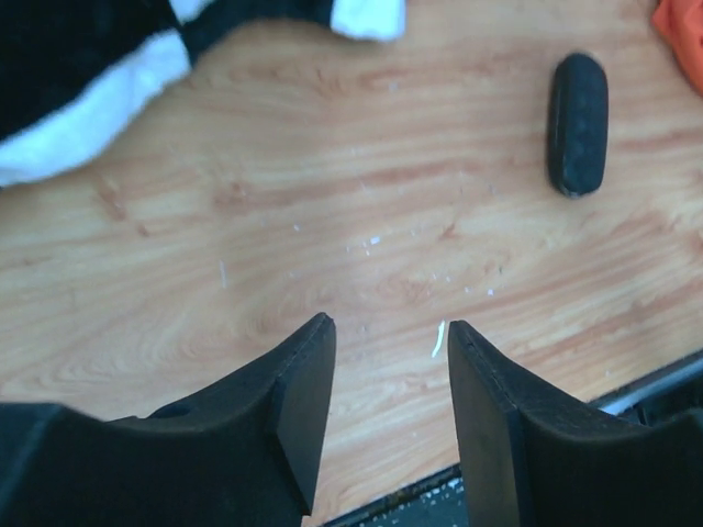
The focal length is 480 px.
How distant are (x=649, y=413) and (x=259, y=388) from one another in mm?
538

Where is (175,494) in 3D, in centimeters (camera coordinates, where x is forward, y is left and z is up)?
(5.3, 1.9, -2.5)

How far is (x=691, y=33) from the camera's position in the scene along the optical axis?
0.544 metres

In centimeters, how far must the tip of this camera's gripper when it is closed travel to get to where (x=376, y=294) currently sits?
27.0

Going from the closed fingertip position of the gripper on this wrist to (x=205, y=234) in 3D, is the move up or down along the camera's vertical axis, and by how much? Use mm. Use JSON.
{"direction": "up", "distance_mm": 43}

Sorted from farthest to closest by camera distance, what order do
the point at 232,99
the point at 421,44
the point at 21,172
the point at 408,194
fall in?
the point at 421,44
the point at 408,194
the point at 232,99
the point at 21,172

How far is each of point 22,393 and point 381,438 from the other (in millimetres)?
263

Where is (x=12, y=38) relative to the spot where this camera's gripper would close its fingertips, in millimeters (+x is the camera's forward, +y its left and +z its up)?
(95, 175, 129)

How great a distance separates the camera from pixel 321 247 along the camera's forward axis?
41.0 cm

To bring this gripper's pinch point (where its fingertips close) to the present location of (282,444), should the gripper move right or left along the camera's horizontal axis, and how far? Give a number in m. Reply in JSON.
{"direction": "left", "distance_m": 0.024}

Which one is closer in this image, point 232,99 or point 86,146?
point 86,146

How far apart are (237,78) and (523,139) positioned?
291 millimetres

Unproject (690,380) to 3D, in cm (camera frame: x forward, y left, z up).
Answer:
(50.3, -38.5, -13.3)

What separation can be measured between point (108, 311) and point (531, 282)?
1.231 ft

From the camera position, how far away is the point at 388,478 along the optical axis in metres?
0.397

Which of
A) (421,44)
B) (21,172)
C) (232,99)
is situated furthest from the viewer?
(421,44)

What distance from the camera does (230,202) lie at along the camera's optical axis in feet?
1.293

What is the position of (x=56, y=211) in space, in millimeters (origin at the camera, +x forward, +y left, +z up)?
(357, 211, 37)

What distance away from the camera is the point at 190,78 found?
1.311 feet

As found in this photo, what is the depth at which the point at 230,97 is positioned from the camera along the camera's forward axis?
0.407 metres

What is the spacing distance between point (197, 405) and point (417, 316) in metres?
0.357

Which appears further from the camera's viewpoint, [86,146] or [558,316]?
[558,316]

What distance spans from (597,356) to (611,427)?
0.477m

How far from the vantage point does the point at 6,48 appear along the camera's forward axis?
0.243 m

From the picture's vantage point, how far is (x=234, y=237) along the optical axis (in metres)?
0.391

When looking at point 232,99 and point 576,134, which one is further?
point 576,134

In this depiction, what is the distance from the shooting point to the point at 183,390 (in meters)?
0.363
